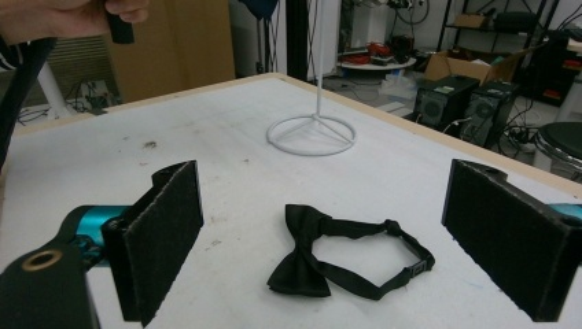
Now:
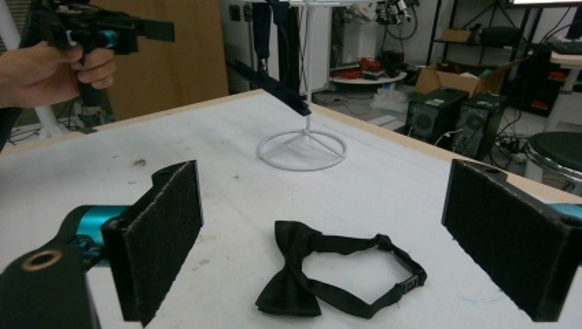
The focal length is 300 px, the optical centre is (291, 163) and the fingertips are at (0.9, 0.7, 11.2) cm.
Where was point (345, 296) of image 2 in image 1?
[354, 278]
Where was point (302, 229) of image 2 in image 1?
[312, 213]
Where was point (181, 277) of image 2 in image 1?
[194, 258]
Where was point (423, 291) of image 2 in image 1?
[431, 275]
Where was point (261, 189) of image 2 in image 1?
[271, 173]
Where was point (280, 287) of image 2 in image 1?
[291, 268]
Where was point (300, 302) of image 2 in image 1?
[310, 283]
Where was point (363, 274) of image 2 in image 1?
[372, 258]
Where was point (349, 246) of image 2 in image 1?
[358, 230]
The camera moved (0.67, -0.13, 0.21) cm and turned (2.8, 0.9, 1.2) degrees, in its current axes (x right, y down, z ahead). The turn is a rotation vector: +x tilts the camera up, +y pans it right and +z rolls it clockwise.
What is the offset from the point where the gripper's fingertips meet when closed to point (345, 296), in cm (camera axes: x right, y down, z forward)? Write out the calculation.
In image 1: (354, 278)
Lens distortion: small
Without the rotation = (354, 278) rotated by (-2.8, -0.9, -1.2) degrees = (353, 293)
Disparity in x = 353 - 345 = 8 px, too small to triangulate
Depth by eye ≈ 22.0 cm
Right of the camera ≈ 4.0 cm
Down from the camera ≈ 9.9 cm
Offset = (right, down, depth) - fingertips = (4.0, 9.9, 22.0) - (0.9, 0.7, 11.2) = (3.1, 9.2, 10.8) cm
Between the fingers? no
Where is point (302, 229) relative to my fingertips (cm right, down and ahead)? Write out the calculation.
In image 1: (312, 213)
Lens distortion: small
Without the rotation = (312, 213) rotated by (-2.8, -0.9, -1.2) degrees = (309, 228)
Disparity in x = 309 - 302 = 7 px, too small to triangulate
Depth by eye ≈ 28.5 cm
Right of the camera = (x - centre x) × depth / focal length = (302 - 291) × 28.5 / 300 = 1.0 cm
Down from the camera = (y - centre y) × depth / focal length = (229 - 163) × 28.5 / 300 = 6.3 cm
Offset = (right, down, depth) - fingertips = (1.0, 6.3, 28.5) - (0.9, 0.7, 11.2) = (0.1, 5.6, 17.3) cm
Between the fingers? no
